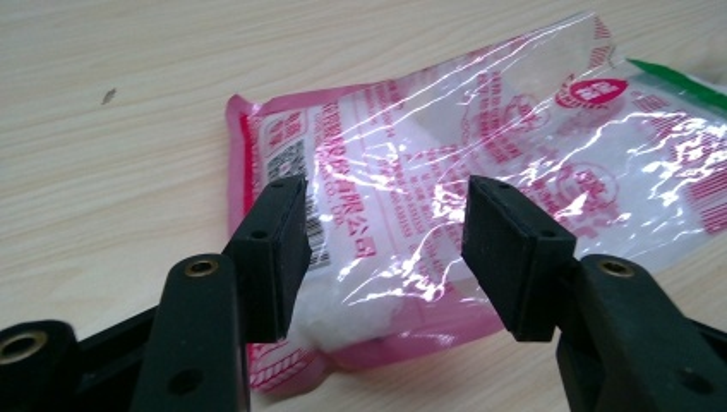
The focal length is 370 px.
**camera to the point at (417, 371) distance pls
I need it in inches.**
The depth is 5.6 in.

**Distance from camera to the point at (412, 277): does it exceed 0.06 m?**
yes

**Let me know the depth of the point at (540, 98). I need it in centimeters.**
About 16.2 cm from the camera.

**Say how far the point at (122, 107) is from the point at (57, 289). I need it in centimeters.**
Approximately 12.0 cm.

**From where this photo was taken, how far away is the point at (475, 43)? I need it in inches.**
Maybe 11.2 in.

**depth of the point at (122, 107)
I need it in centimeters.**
Roughly 22.7 cm from the viewpoint.

